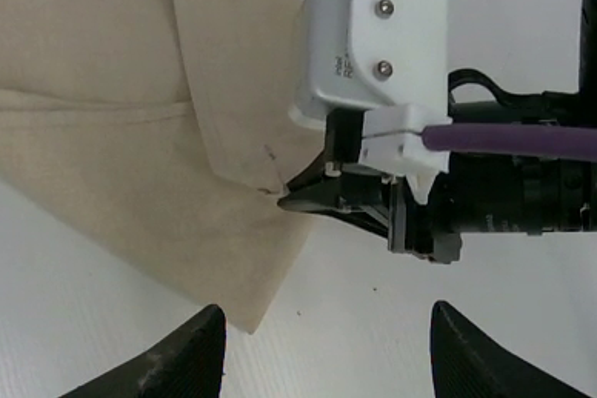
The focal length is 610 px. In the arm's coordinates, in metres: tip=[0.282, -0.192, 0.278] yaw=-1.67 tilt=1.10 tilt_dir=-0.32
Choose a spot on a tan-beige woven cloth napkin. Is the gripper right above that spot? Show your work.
Tan-beige woven cloth napkin: pixel (59, 20)
Going straight down, the gripper lands at: (162, 331)
Error right in the image ≈ -0.075 m
Error up in the image ≈ 0.200 m
Image right, in the arm's axes = (cos(yaw), sin(yaw)) = (cos(-1.67), sin(-1.67)) = (-0.099, -0.995)
Image up, in the arm's axes = (-sin(yaw), cos(yaw)) = (0.995, -0.099)
Move = error right * image right + error up * image up = -0.075 * (-0.099, -0.995) + 0.200 * (0.995, -0.099) = (0.206, 0.055) m
Goal = tip + move = (0.282, -0.192) + (0.206, 0.055) = (0.488, -0.137) m
Length of the move = sqrt(0.206^2 + 0.055^2) = 0.213 m
Lined up (within 0.02 m)? 0.213 >= 0.02, so no
